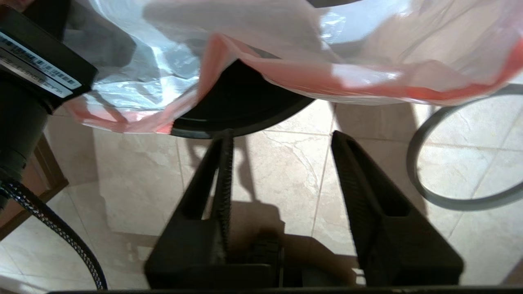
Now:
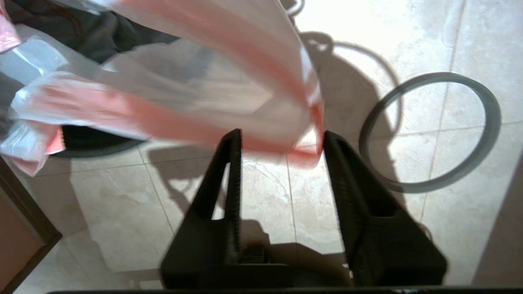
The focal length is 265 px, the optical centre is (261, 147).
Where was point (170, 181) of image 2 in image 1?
[196, 148]
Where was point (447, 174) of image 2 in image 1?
[490, 197]
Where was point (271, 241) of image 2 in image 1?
[285, 231]
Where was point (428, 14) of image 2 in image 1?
out of view
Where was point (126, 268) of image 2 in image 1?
[127, 229]
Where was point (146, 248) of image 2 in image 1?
[153, 213]
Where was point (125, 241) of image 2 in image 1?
[133, 201]
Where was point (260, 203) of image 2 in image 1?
[285, 188]
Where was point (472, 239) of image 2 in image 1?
[494, 268]
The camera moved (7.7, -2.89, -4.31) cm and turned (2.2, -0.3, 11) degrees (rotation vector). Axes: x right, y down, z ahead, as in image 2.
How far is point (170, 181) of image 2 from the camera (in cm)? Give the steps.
Match in image 1: (196, 148)
Lens distortion: small
Without the rotation = (196, 148) rotated by (-2.2, 0.3, -11) degrees = (200, 170)
Disparity in x = 200 - 170 = 30 px
Pixels from centre = 200 - 261 = -61 px
Depth = (focal length * move right - pixels from centre * move ahead) / disparity = (265 * 7.7 - (-61) * (-4.31)) / 30 = (2040.5 - 262.91) / 30 = 1777.59 / 30 = 59.3 cm
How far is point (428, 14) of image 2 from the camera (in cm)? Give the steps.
Match in image 1: out of view, so can't triangulate
Estimated depth: about 41.3 cm
